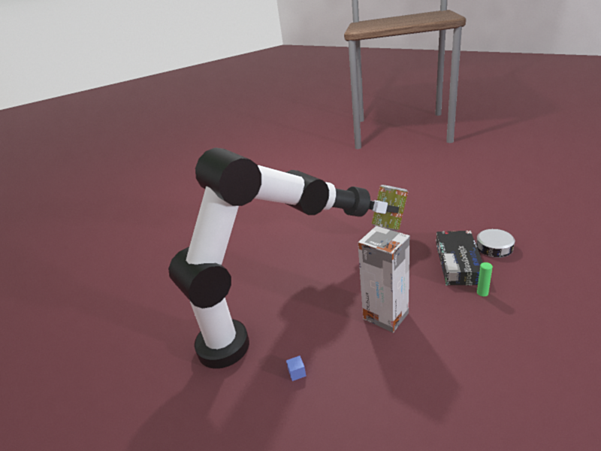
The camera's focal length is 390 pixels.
measured depth of the cube at x=296, y=367 = 730 millimeters
depth at the point at x=187, y=440 = 666 millimeters
estimated depth of the point at x=454, y=225 = 1105 millimeters
the cylinder at x=484, y=279 distance to camera = 833 millimeters
the point at x=578, y=225 vs the point at x=466, y=270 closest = the point at x=466, y=270
the can at x=392, y=200 camera range = 992 millimeters
